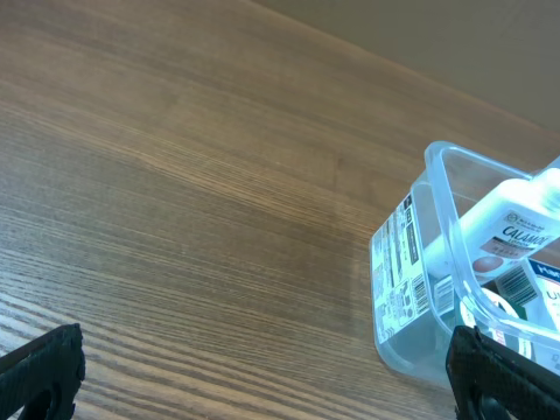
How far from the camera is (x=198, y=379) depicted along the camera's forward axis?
0.202m

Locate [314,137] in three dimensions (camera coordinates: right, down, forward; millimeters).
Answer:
(34, -73, 380)

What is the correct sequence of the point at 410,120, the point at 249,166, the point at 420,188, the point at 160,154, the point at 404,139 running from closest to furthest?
the point at 420,188 < the point at 160,154 < the point at 249,166 < the point at 404,139 < the point at 410,120

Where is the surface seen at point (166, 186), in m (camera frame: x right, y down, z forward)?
(-0.084, -0.018, 0.277)

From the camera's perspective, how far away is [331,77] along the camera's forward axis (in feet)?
1.544

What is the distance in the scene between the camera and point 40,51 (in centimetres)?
32.0

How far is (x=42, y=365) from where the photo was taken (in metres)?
0.077

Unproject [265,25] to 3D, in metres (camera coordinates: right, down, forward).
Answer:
(-0.020, -0.244, 0.499)

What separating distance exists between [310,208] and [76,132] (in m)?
0.191

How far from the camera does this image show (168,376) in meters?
0.198

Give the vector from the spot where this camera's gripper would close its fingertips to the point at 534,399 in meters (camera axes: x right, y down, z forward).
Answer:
(0.048, -0.001, -0.029)

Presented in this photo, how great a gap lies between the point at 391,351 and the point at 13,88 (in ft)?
1.099

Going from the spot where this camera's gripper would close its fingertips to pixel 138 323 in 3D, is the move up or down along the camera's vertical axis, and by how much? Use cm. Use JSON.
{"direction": "down", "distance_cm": 3.0}

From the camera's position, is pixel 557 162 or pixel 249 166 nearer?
pixel 557 162

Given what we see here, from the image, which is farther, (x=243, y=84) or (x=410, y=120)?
(x=410, y=120)

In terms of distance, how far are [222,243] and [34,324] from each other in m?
0.119

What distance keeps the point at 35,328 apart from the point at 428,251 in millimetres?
214

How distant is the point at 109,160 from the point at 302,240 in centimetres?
15.5

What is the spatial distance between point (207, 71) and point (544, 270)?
1.149ft

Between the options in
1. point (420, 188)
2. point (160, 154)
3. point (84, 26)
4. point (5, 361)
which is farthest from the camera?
point (84, 26)

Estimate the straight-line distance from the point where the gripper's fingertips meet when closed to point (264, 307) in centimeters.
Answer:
15.1

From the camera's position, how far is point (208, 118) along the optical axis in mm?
342

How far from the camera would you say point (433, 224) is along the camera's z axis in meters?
0.219

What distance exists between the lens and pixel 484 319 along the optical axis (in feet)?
0.548

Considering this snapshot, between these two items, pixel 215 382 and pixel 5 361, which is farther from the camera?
pixel 215 382

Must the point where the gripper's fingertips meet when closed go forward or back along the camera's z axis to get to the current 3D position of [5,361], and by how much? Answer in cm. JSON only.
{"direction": "back", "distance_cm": 2.5}

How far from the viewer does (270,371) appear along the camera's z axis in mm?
218
